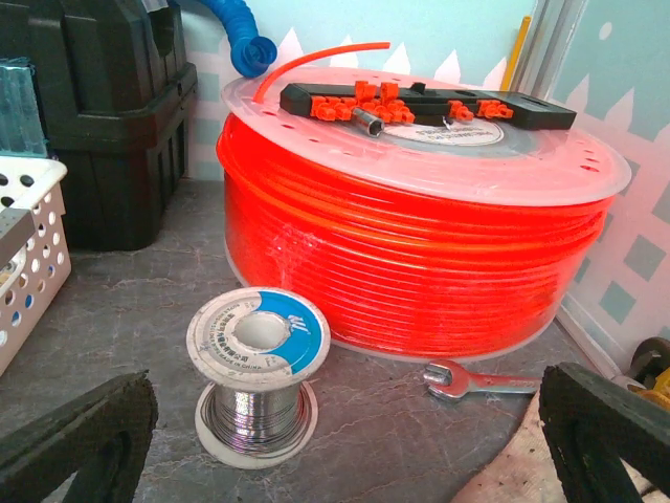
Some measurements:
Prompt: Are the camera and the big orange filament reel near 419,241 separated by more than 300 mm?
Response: no

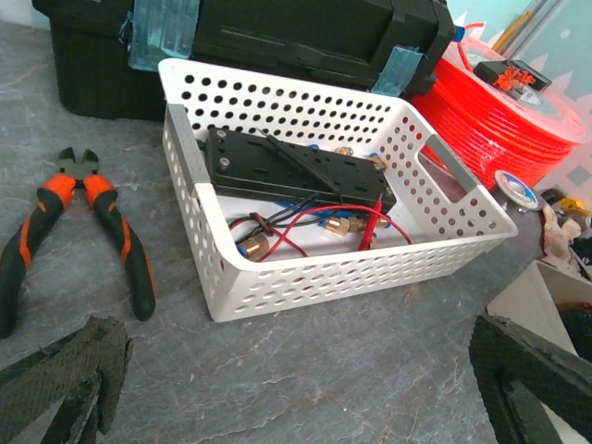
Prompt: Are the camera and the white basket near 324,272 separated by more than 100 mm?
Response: yes

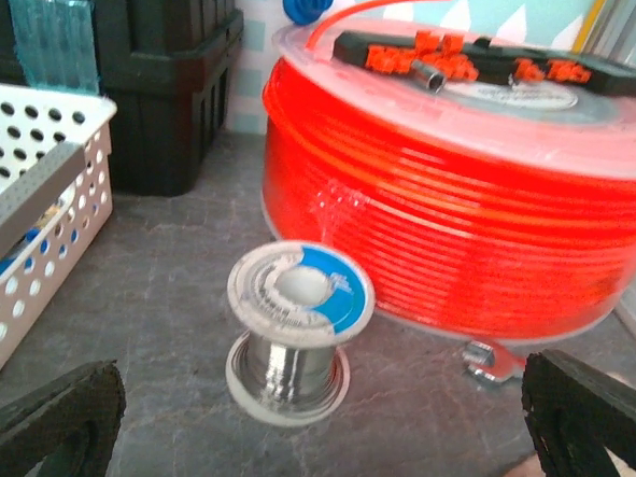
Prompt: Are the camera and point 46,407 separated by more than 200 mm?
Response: no

